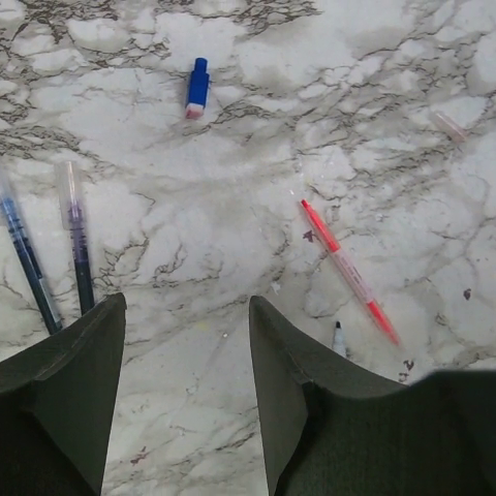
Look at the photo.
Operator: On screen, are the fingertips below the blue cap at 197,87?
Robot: yes
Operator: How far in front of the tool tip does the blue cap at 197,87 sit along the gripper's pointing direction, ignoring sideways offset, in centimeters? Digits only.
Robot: 18.1
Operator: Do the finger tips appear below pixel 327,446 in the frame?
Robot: no
